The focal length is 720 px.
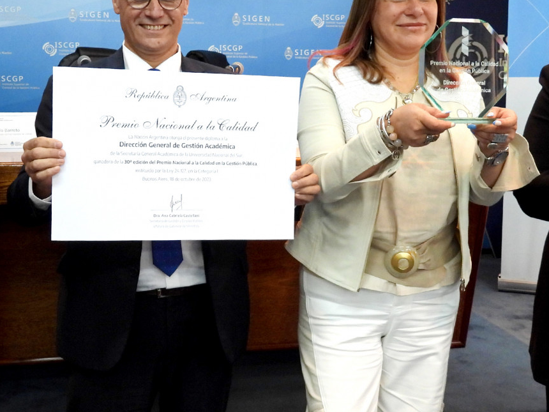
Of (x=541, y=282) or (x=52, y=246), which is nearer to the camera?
(x=541, y=282)

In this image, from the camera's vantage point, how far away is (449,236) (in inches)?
64.0

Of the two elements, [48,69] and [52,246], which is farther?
[48,69]

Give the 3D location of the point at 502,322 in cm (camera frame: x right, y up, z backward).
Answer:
(110, -56, -347)

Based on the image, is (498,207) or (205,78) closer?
(205,78)

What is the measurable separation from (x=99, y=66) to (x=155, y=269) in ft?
1.48

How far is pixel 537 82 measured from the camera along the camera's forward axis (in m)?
4.14

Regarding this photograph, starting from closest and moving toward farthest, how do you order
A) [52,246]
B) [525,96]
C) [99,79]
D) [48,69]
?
[99,79] < [52,246] < [525,96] < [48,69]

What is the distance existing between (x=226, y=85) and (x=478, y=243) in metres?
1.31

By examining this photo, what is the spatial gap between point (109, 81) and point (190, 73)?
0.16m

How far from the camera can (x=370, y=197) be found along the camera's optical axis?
1.53m

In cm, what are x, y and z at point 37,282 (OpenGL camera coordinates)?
(-78, -25, -240)

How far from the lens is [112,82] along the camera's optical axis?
143cm

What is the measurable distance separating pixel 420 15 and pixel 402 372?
78cm

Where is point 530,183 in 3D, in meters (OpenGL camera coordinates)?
(0.55, 0.05, -1.54)

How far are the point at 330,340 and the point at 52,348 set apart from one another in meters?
1.26

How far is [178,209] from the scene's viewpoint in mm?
1473

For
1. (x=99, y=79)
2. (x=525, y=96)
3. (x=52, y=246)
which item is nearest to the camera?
(x=99, y=79)

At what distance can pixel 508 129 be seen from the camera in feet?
4.63

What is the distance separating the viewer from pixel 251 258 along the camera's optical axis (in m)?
2.51

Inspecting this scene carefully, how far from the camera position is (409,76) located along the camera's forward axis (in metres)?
1.61

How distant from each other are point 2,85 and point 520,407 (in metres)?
4.05

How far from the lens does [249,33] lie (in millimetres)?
5208
